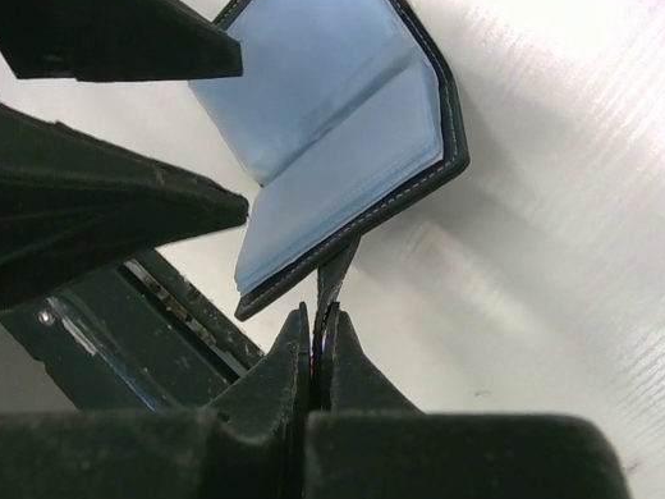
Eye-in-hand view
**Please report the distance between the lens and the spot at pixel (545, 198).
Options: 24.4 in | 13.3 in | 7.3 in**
7.3 in

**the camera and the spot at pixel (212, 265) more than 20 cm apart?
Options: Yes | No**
Yes

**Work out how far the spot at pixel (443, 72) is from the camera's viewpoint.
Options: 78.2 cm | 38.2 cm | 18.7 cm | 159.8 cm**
18.7 cm

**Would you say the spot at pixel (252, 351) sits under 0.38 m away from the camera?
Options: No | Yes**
Yes

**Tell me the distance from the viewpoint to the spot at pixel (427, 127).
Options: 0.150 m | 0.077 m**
0.150 m

